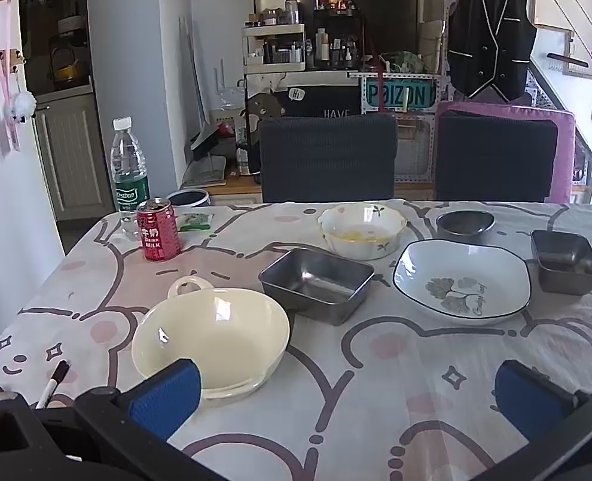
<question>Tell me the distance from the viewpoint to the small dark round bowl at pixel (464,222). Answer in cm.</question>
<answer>around 73.6 centimeters</answer>
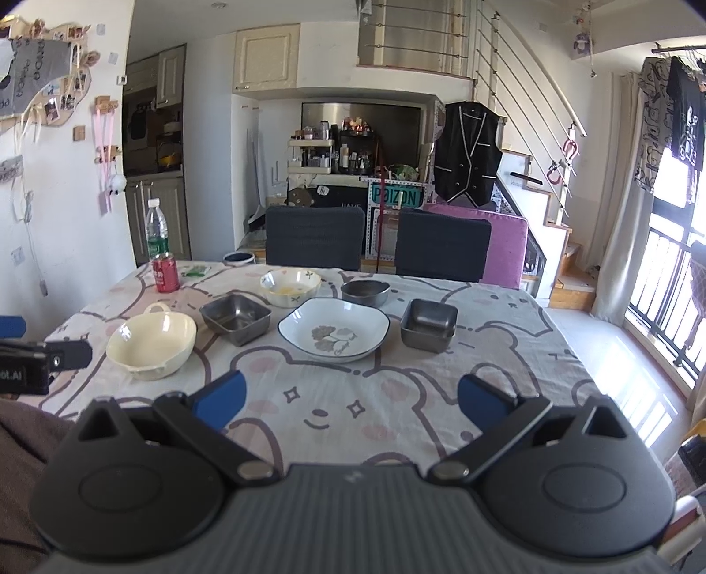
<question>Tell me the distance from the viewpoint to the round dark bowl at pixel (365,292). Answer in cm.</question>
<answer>around 76.5 centimeters</answer>
